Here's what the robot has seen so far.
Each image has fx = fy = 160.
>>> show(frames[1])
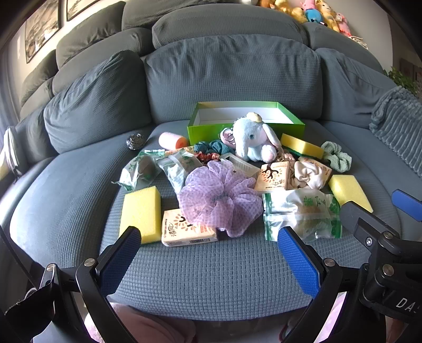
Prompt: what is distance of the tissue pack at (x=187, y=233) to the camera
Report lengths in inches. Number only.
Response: 7.9

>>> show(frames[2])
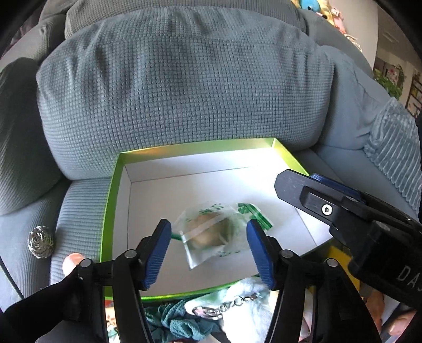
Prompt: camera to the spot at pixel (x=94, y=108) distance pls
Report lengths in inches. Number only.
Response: 6.6

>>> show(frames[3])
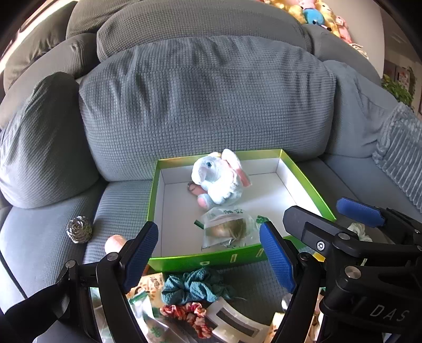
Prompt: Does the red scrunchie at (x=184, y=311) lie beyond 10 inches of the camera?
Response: no

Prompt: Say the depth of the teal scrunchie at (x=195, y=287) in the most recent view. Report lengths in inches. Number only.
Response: 6.4

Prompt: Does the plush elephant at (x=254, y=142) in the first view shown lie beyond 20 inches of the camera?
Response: no

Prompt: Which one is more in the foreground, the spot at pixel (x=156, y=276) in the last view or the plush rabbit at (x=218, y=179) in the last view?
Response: spot at pixel (x=156, y=276) in the last view

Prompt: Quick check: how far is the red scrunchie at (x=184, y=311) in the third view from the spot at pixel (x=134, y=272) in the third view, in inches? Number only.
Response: 5.3

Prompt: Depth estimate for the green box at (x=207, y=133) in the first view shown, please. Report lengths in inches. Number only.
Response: 13.6

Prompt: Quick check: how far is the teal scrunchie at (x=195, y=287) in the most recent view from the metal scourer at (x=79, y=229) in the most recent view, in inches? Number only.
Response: 10.1

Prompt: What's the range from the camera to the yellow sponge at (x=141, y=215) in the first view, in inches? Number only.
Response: 8.8

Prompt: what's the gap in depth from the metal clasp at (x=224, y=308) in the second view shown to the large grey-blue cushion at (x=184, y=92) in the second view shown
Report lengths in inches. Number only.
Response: 4.5

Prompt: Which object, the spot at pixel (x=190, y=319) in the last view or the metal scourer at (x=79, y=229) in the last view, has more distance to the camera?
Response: metal scourer at (x=79, y=229) in the last view

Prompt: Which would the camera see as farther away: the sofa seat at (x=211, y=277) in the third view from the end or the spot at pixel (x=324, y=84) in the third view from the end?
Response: spot at pixel (x=324, y=84) in the third view from the end

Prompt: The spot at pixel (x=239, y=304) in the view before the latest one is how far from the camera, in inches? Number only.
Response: 3.3

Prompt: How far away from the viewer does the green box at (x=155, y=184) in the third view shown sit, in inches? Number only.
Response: 10.8

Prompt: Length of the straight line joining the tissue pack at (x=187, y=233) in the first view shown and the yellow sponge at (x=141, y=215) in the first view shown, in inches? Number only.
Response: 3.1

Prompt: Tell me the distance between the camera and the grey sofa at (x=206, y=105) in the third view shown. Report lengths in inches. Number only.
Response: 10.9

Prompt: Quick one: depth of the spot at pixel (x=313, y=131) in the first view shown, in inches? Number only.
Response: 17.8

